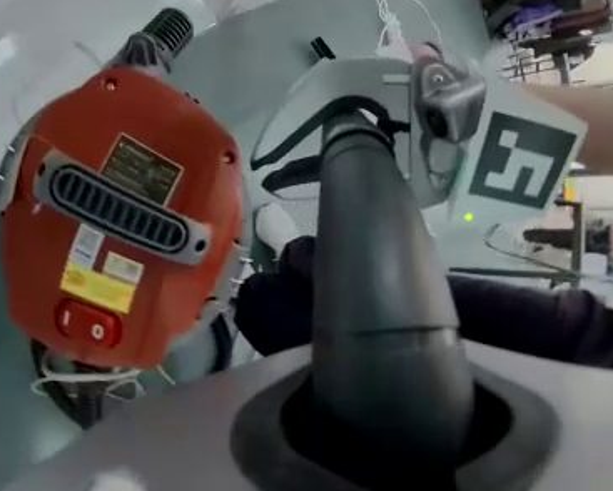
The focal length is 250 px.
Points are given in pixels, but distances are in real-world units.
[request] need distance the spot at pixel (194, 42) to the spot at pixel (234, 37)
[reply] roughly 117 mm
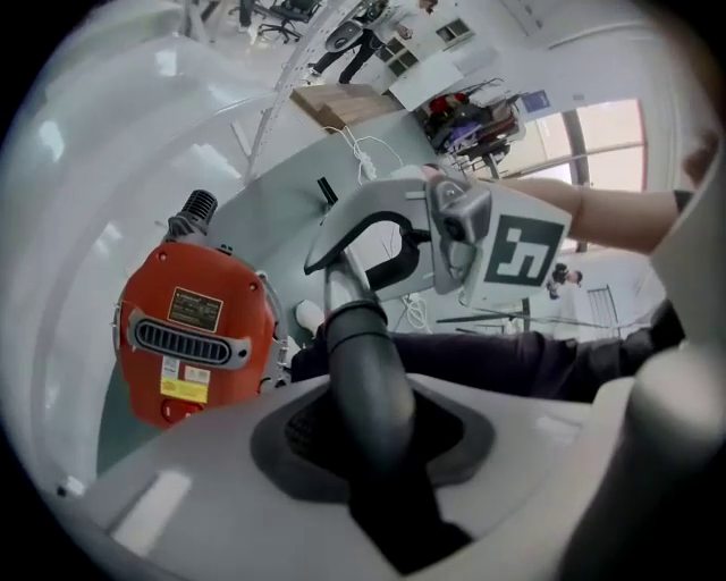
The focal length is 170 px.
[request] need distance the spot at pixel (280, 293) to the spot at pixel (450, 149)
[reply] roughly 3395 mm
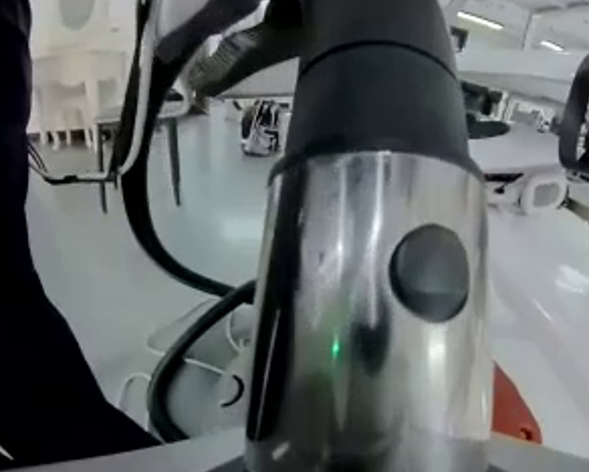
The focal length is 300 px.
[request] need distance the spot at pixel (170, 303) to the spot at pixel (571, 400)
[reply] roughly 963 mm
